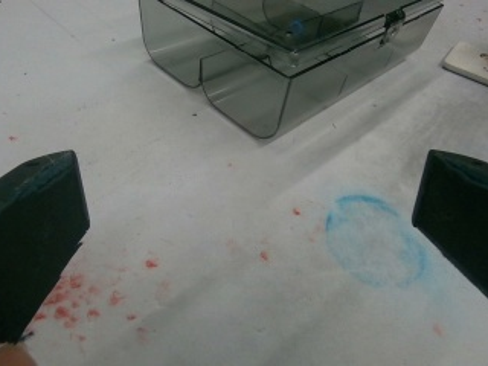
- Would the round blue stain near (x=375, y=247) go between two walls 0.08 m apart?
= yes
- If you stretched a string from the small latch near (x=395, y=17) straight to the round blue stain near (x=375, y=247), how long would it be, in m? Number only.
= 0.142
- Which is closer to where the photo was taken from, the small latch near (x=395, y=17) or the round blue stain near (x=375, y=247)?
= round blue stain
